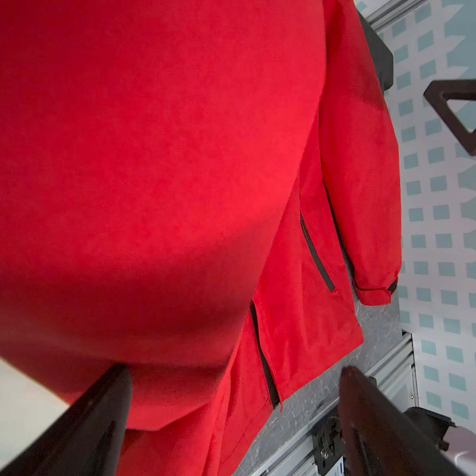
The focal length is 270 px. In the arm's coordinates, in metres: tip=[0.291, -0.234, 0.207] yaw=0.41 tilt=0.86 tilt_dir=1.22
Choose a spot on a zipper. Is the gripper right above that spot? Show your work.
Zipper: at (272, 394)
Where the gripper would land: (108, 313)
Error right in the image: about 0.213 m
Error up in the image: about -0.124 m
Image right, in the arm's axes = (cos(yaw), sin(yaw)) = (cos(0.41), sin(0.41)) = (0.917, 0.399)
Image up, in the arm's axes = (-sin(yaw), cos(yaw)) = (-0.399, 0.917)
Move = error right * image right + error up * image up = 0.213 * (0.917, 0.399) + (-0.124) * (-0.399, 0.917) = (0.245, -0.029) m
New position = tip + move = (0.291, -0.234) + (0.245, -0.029) = (0.536, -0.263) m
Distance to move = sqrt(0.245^2 + (-0.029)^2) = 0.247 m
Lined up (within 0.02 m)? 0.247 >= 0.02, so no
